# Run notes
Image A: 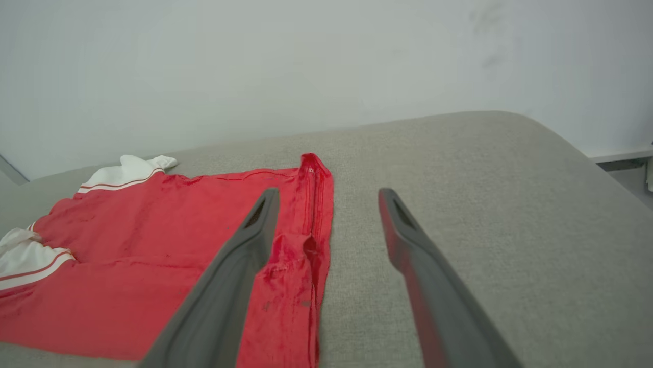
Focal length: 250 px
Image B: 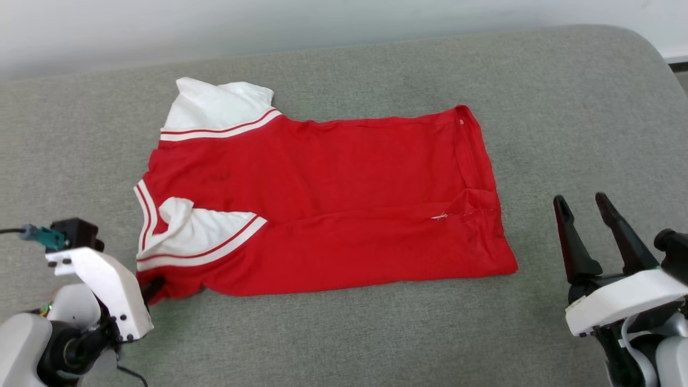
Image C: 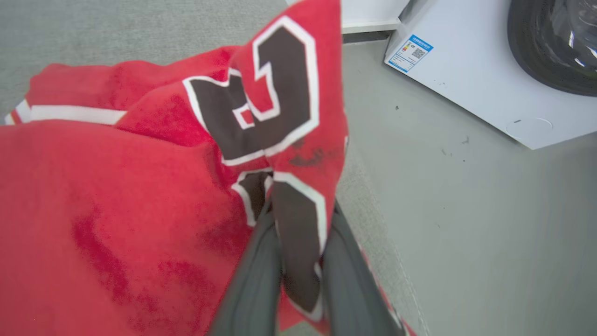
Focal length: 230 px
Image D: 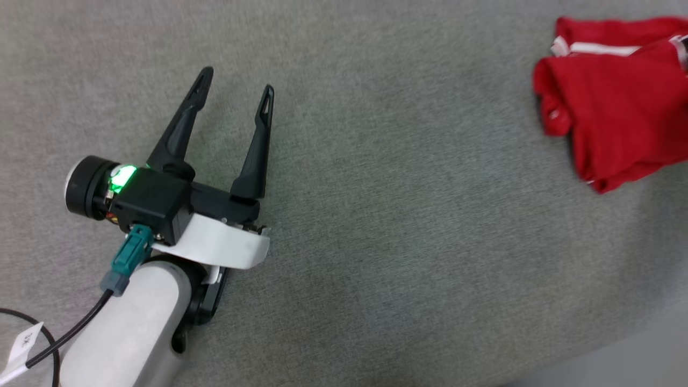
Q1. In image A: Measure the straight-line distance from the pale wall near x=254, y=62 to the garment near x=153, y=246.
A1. Best guess: 43 cm.

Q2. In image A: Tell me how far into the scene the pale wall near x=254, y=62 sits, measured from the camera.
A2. The camera is 54 cm from the pale wall near x=254, y=62.

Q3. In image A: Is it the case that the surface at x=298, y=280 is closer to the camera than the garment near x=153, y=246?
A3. Yes

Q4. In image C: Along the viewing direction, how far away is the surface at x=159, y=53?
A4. Close to 17 cm.

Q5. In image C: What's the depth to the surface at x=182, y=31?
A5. It's roughly 18 cm from the lens.

